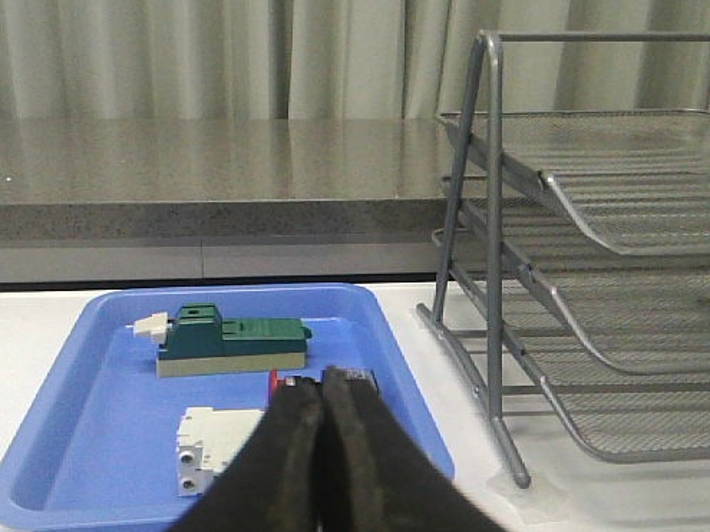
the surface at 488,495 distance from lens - 44 cm
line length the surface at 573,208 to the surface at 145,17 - 116 cm
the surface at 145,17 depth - 133 cm
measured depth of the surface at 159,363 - 56 cm
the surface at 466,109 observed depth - 54 cm
